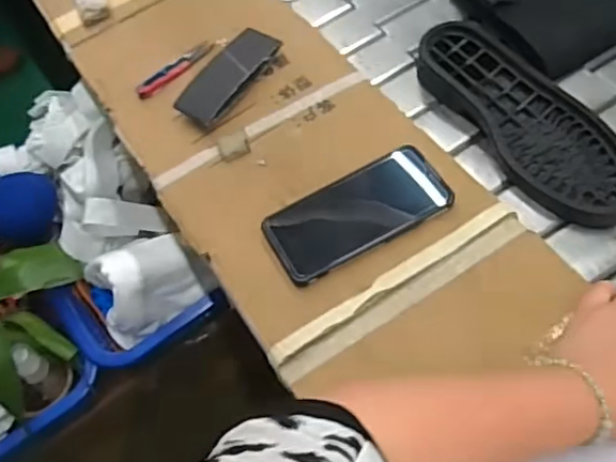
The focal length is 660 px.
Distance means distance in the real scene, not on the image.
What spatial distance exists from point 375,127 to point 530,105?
0.542 feet

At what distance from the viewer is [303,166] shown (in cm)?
64.0

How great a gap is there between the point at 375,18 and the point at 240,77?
8.36 inches

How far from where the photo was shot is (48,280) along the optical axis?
729mm

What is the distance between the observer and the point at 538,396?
482 mm

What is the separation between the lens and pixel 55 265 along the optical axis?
0.746 meters

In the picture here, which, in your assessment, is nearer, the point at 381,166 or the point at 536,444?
the point at 536,444

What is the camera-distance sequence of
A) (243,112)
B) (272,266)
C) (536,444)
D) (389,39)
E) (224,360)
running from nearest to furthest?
1. (536,444)
2. (272,266)
3. (243,112)
4. (389,39)
5. (224,360)

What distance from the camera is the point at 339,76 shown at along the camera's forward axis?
2.310 ft

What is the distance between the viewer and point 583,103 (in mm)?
682

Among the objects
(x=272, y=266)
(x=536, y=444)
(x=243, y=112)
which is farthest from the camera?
(x=243, y=112)

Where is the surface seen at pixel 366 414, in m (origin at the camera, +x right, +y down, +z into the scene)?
(0.046, 0.144, 0.519)

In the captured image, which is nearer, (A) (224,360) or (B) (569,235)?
(B) (569,235)

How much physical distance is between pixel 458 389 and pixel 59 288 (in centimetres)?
47.9

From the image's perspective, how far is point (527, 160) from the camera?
0.651 meters

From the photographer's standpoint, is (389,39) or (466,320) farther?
(389,39)

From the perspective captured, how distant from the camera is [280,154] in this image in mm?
652

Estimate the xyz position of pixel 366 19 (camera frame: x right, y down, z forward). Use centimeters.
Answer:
(7.0, -25.5, 79.8)

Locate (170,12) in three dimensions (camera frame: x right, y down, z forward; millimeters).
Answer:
(-165, -263, 786)

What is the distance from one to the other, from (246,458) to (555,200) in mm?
440

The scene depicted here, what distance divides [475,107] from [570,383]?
30.3 cm

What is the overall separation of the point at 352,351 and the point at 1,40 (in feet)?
5.361

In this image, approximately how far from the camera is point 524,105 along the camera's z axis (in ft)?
2.229
